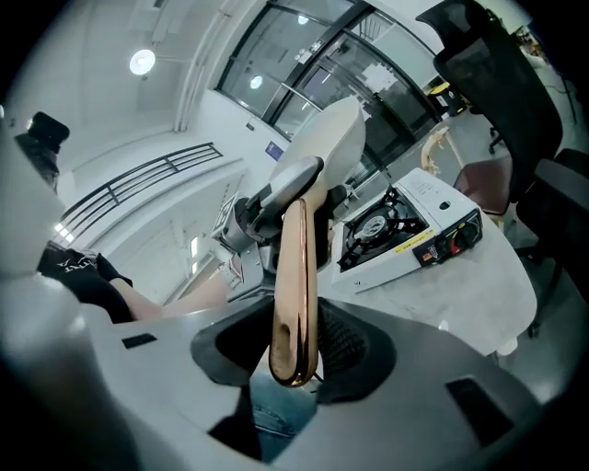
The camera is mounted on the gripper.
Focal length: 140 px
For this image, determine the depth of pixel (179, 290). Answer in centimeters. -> 429.7 centimeters or so.
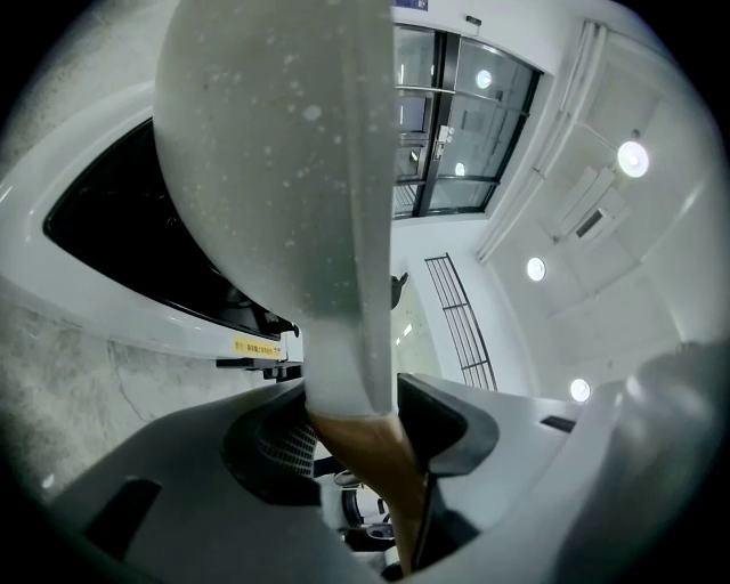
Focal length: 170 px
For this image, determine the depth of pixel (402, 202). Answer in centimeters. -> 341.9 centimeters or so.
